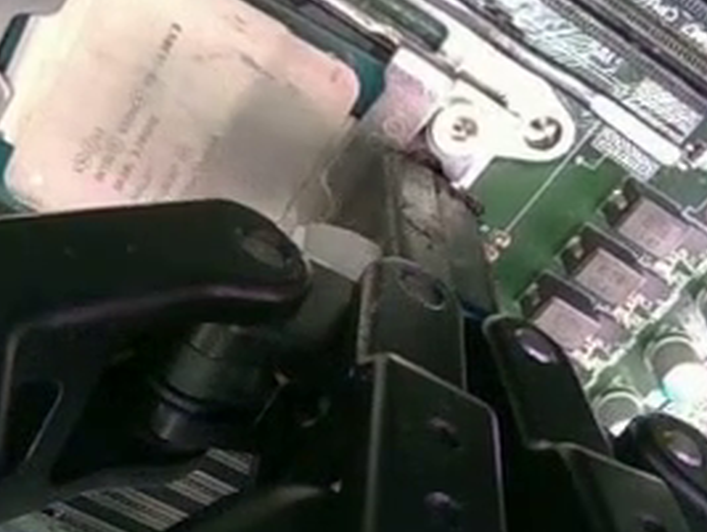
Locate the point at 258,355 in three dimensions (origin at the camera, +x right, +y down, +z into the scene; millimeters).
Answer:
(-10, 10, 113)

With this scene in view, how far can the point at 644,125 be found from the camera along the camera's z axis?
0.520ft

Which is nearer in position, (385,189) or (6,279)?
(6,279)

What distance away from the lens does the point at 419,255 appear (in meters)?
0.14

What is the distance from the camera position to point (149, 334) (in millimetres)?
105

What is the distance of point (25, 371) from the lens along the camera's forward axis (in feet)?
0.29

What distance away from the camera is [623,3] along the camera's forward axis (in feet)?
0.48

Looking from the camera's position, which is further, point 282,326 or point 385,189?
point 385,189

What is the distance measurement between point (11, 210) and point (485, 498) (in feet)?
0.31

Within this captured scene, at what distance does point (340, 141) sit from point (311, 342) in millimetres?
42

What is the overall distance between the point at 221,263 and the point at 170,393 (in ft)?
0.05

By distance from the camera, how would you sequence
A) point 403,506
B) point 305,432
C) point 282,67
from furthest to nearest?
point 282,67, point 305,432, point 403,506

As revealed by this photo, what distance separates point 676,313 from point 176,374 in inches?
3.86

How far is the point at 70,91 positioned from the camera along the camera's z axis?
0.477 ft

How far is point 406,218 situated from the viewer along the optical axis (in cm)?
14.9

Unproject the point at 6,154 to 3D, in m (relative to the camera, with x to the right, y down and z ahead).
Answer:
(-0.050, -0.016, 0.151)

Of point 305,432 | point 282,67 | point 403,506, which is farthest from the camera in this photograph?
point 282,67

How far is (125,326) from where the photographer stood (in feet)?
0.32

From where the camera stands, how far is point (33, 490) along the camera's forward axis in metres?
0.10

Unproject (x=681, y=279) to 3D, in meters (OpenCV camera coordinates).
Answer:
(0.054, 0.002, 0.173)

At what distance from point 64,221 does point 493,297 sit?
63 mm

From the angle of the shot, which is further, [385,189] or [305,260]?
[385,189]

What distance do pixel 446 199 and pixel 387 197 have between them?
0.035 ft
